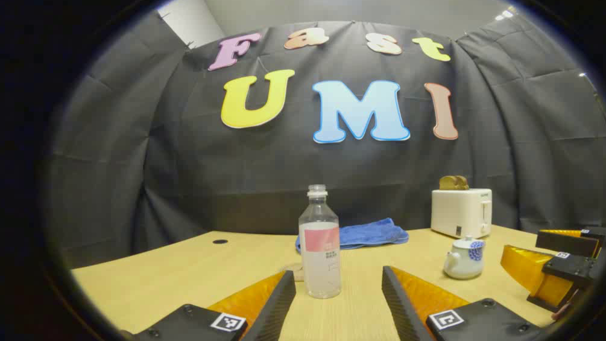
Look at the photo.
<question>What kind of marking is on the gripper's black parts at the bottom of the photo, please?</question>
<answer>Black-and-white square markers</answer>
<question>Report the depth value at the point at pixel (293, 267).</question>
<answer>roughly 39.9 cm</answer>
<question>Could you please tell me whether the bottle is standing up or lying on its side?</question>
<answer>The bottle is standing upright.</answer>
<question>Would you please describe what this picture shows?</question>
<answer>A robot gripper faces a light wooden table with a bottle, a blue cloth, a white toaster and a small white pot, in front of a black curtain with colourful letters spelling "Fast UMI".</answer>
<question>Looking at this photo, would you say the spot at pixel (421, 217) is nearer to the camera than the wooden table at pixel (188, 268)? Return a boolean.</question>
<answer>false</answer>
